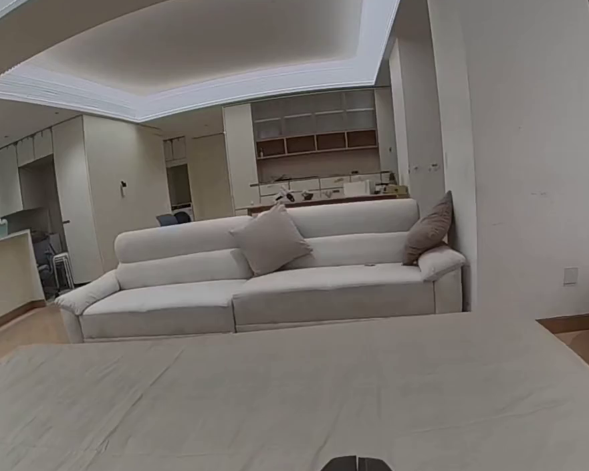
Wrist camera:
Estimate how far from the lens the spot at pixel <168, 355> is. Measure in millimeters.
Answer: 1097 millimeters
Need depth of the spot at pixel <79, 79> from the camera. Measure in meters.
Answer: 4.121 meters
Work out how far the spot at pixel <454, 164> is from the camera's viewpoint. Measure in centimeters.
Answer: 204.7 centimeters
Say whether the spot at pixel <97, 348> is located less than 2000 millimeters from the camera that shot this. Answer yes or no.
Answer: yes
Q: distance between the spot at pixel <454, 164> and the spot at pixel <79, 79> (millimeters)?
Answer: 4447 millimeters
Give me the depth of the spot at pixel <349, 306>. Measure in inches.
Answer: 80.7 inches
